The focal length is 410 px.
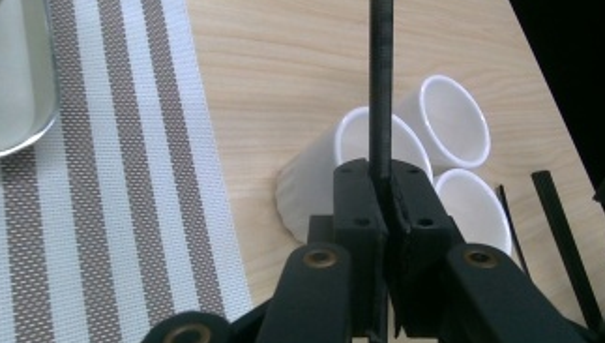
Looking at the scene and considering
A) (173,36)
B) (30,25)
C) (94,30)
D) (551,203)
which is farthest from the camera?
(551,203)

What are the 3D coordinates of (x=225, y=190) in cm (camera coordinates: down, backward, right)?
(1.0, -22.5, -4.1)

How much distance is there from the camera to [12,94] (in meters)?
0.188

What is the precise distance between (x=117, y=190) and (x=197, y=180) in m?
0.038

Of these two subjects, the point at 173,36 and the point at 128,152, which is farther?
the point at 173,36

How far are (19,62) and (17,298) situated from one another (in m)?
0.104

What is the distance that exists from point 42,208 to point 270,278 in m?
0.109

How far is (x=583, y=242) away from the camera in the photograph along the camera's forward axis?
1.339ft

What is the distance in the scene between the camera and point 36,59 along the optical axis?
0.641ft

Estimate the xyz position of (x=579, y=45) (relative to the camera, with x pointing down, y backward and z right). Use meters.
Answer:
(-0.230, -0.696, 0.507)

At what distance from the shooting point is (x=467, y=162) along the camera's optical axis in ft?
0.766

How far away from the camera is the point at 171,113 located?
0.225 metres

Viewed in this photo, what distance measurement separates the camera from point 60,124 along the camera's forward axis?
197 mm

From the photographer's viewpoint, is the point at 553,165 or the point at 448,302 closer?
the point at 448,302

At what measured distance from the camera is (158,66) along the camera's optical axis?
23.2 cm

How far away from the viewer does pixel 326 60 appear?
0.304m

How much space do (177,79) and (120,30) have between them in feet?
0.125

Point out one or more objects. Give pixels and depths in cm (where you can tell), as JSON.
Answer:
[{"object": "wooden counter", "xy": [296, 47], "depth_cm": 29.2}, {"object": "rod", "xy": [381, 66]}]
